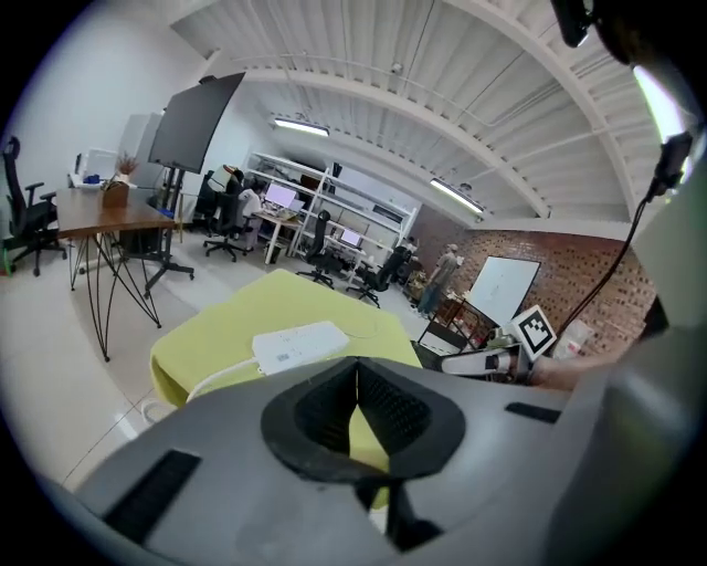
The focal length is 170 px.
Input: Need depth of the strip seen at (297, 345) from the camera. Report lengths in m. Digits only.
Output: 0.32
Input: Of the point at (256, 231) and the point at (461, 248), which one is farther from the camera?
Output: point at (461, 248)
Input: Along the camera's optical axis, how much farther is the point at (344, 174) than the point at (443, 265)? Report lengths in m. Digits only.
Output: 1.55
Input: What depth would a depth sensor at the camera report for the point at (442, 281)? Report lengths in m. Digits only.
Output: 3.31
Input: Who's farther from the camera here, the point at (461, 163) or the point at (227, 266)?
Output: point at (461, 163)
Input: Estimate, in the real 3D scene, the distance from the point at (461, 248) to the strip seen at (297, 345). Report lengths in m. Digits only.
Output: 4.63
